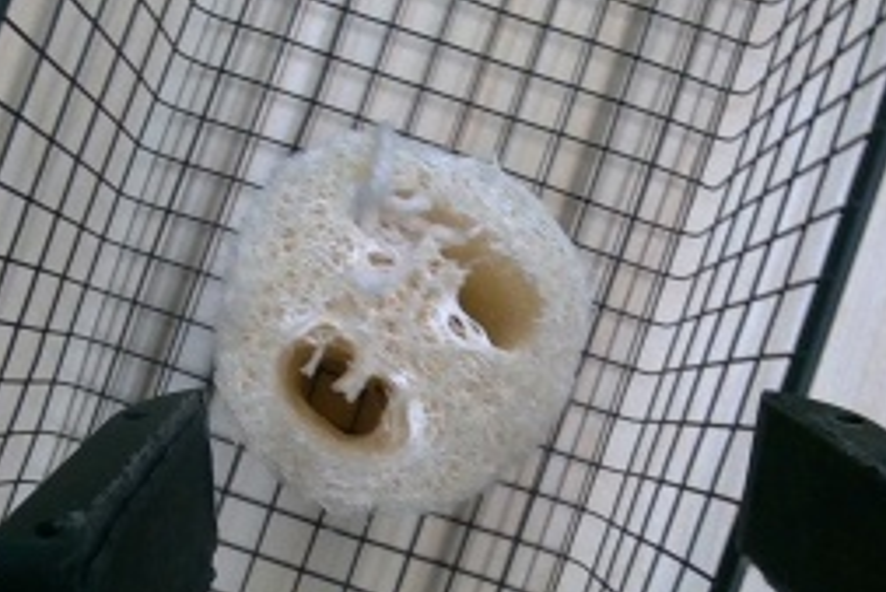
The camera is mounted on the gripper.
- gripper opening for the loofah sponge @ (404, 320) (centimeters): 5.8
